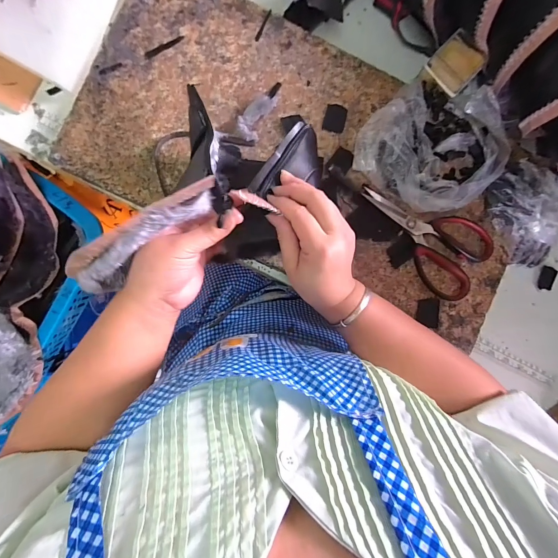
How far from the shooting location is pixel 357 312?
294 millimetres

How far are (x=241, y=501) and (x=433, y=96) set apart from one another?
50.9 cm

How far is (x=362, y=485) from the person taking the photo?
16.5 centimetres

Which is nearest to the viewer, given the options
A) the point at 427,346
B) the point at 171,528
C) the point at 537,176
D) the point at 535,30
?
the point at 171,528

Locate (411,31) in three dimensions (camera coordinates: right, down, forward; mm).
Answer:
(188, -354, 448)

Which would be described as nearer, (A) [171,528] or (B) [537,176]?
(A) [171,528]

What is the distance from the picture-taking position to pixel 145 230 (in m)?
0.212

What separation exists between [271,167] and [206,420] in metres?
0.240

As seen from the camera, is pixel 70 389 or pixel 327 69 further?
pixel 327 69

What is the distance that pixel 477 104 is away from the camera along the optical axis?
0.398m

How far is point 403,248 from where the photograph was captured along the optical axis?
1.283 ft

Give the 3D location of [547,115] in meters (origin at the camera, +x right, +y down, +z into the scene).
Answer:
(0.312, -0.189, 0.368)

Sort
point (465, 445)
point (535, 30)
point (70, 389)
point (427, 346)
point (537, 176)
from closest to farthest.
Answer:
1. point (465, 445)
2. point (70, 389)
3. point (427, 346)
4. point (535, 30)
5. point (537, 176)

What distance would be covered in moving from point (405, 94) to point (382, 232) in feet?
0.595

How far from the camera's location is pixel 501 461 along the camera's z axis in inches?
7.18

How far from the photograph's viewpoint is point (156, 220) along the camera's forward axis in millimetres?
211

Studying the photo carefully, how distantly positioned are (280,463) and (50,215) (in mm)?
536

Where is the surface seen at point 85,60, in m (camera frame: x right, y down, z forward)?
(-0.246, -0.274, 0.365)

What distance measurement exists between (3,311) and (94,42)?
401 mm

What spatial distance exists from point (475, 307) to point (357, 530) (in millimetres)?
350

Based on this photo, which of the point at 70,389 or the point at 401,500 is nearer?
the point at 401,500

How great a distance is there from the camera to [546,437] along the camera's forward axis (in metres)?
0.246

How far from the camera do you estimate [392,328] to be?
29.8cm
